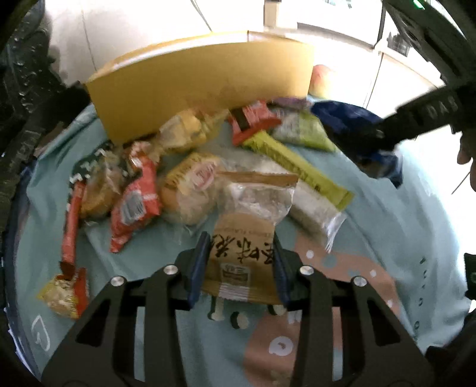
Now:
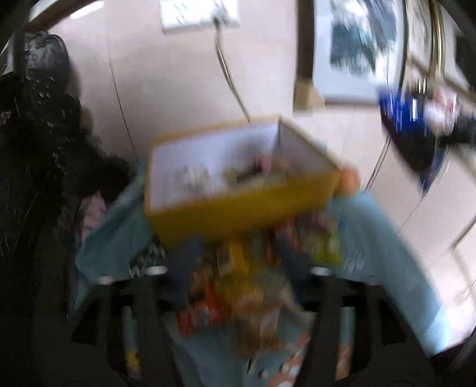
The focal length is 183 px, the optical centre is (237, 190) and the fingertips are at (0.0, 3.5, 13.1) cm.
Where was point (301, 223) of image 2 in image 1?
[276, 107]
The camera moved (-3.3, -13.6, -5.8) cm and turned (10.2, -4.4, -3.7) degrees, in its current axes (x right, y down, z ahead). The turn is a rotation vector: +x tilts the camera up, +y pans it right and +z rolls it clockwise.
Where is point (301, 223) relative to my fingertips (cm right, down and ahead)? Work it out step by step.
In image 1: (276, 107)
Lens distortion: too large to triangulate
Estimated depth ≈ 31.7 cm
Right of the camera ≈ 11.7 cm
Down from the camera ≈ 6.0 cm
From the fingertips = (right, down, depth) - fingertips = (11.7, 6.0, 31.7) - (0.0, 3.5, 13.1) = (11.7, 2.5, 18.6) cm
Between the fingers? no
